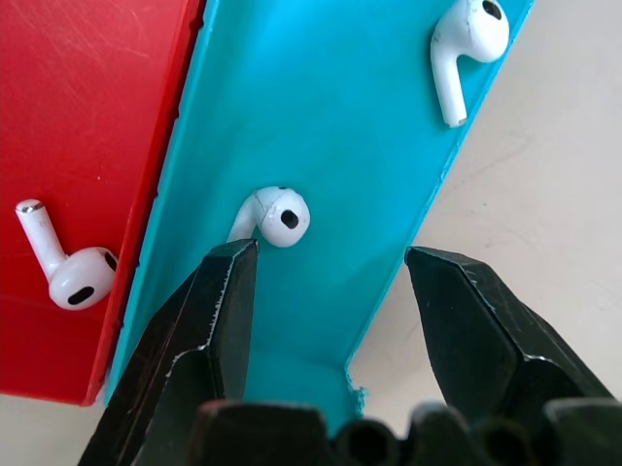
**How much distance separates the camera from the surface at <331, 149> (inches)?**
4.1

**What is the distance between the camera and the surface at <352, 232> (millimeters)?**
112

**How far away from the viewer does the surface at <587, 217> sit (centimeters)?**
12.6

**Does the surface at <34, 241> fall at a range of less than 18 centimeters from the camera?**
yes

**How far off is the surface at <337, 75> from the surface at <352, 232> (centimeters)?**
4.3

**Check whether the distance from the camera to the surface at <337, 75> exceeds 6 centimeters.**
yes

